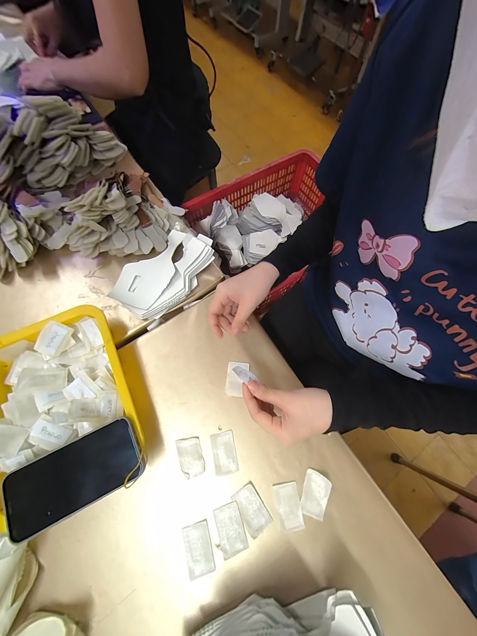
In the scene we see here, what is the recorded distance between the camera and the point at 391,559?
0.919ft

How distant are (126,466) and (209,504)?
0.421 ft

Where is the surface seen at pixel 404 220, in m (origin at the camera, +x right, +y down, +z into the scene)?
(0.168, -0.099, 0.215)

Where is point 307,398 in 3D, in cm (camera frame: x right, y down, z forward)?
(8.1, 9.5, 25.0)

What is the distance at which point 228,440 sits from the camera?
326 mm

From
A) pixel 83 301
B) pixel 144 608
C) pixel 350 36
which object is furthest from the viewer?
pixel 350 36

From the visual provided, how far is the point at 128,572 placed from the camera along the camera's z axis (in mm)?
274

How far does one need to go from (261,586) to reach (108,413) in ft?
0.985

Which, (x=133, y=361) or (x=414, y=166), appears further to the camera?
(x=133, y=361)

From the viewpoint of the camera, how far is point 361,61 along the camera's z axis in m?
1.383

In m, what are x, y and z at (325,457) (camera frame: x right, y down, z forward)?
(0.133, 0.213, 0.324)

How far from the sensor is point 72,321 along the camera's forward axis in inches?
13.57

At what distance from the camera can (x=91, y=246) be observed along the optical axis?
15.33 inches

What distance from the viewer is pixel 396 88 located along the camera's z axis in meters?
0.173

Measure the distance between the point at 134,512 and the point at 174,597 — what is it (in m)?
0.105

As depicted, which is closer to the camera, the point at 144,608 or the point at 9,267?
the point at 144,608

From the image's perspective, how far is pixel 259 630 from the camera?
0.745 feet

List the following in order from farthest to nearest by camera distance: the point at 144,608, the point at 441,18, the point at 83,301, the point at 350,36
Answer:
the point at 350,36 > the point at 83,301 > the point at 144,608 > the point at 441,18

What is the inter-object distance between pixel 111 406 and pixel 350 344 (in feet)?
1.235

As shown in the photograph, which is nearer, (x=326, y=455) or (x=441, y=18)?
(x=441, y=18)

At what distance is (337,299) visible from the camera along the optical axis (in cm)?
34.9

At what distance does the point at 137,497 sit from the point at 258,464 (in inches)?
6.97

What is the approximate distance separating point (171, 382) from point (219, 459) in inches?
5.41
